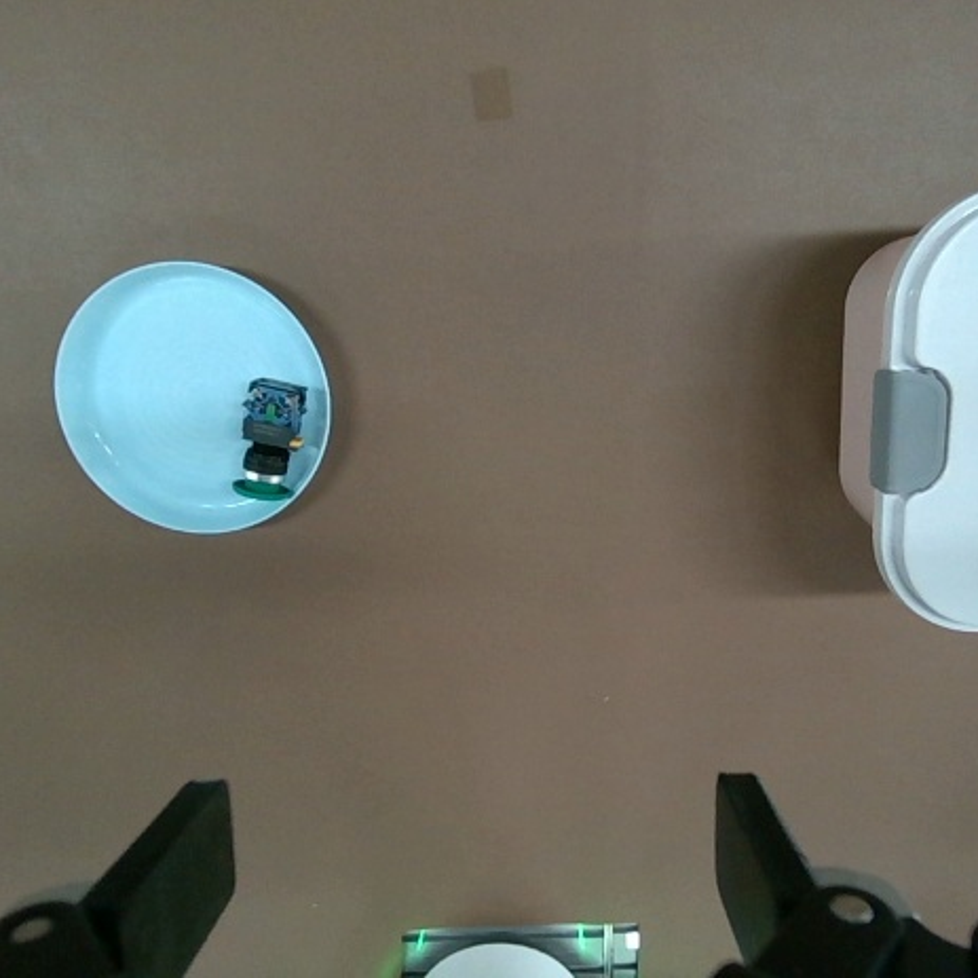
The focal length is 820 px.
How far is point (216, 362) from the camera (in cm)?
55.6
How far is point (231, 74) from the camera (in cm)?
51.1
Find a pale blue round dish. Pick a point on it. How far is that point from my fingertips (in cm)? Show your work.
Where the fingertips would meet: at (479, 789), depth ≈ 16.4 cm
Pale blue round dish: at (165, 345), depth ≈ 55.3 cm
Ahead = object depth - fingertip depth = 55.3 - 16.4 = 38.9 cm
Right of the fingertips ≈ -23.7 cm
Down from the fingertips ≈ -15.4 cm
Straight-line distance = √(ahead² + right² + down²) = √(38.9² + (-23.7)² + (-15.4)²) = 48.1 cm
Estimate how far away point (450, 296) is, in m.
0.547
